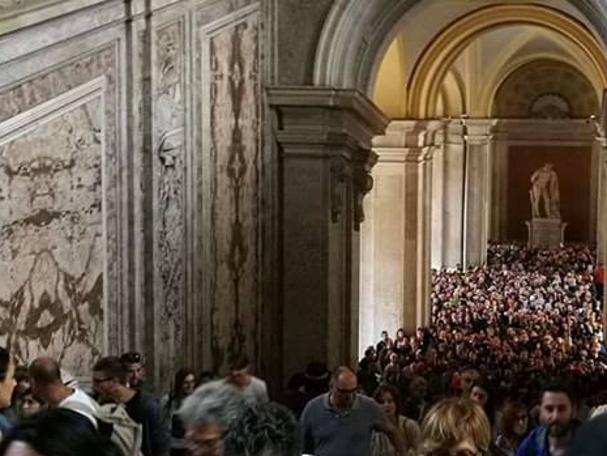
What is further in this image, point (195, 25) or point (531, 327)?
point (531, 327)

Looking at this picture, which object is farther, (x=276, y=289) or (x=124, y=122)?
(x=276, y=289)

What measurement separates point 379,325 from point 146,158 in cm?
1284

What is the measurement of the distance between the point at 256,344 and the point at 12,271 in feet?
22.6

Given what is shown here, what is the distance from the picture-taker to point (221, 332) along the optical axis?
1382 cm

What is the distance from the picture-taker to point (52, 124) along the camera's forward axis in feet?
30.2

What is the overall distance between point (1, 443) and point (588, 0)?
518 inches

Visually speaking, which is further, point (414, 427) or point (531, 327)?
point (531, 327)

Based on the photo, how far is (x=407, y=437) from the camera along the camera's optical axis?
766 centimetres

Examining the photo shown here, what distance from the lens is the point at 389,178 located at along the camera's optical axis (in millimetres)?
23843

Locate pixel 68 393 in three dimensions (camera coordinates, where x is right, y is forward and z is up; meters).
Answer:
(-1.10, 6.04, -0.78)

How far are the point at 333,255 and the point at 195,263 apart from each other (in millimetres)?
3334

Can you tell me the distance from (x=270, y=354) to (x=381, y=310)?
310 inches

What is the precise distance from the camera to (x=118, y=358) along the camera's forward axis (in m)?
7.44

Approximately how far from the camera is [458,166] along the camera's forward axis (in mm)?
32512

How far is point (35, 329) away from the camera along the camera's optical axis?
9015mm

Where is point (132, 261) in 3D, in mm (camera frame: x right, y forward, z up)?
(-1461, 10944, -289)

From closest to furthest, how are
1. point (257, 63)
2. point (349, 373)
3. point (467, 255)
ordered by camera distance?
point (349, 373), point (257, 63), point (467, 255)

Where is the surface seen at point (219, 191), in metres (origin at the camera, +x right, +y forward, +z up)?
(-0.88, 13.44, 0.39)

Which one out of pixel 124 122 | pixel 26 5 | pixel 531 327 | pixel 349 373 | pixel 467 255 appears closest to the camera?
pixel 349 373

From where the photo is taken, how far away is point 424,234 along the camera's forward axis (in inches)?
963

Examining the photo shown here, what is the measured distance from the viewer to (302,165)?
1525cm

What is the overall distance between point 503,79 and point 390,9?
19725 millimetres
